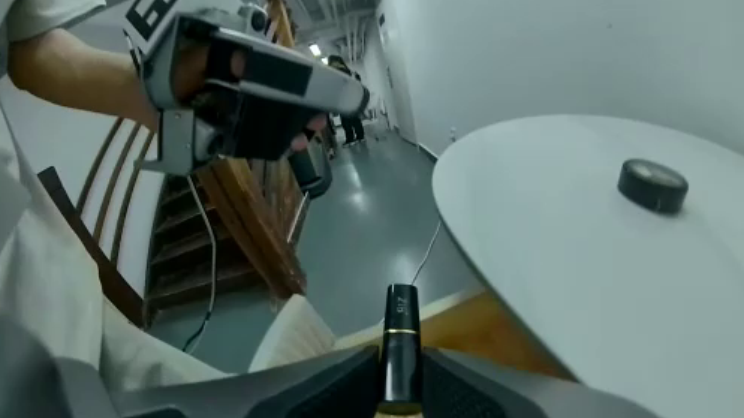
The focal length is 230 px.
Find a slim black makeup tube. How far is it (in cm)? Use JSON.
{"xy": [400, 334], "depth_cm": 11.0}
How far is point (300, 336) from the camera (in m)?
0.177
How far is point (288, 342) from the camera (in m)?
0.164
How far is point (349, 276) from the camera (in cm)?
122.2
